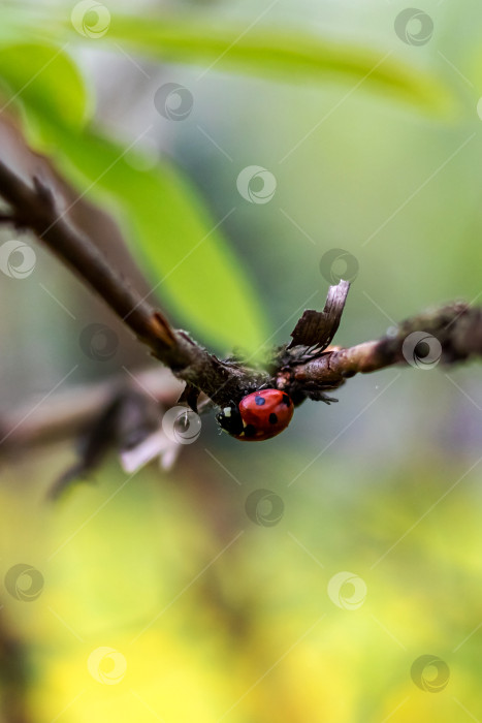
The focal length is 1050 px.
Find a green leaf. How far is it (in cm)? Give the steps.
Location: (276, 55)
Opposite edges: (77, 36), (446, 89)
Span in pixels = √((446 - 77)² + (89 - 36)²) = 373 px
Real span ≈ 3.2 cm
Depth = focal length × real span / span in pixels = 1050 × 3.2 / 373 = 9.0 cm
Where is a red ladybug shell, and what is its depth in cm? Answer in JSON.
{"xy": [264, 414], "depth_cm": 10.2}
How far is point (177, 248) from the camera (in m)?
0.095
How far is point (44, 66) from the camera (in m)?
0.088
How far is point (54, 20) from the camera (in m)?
0.090
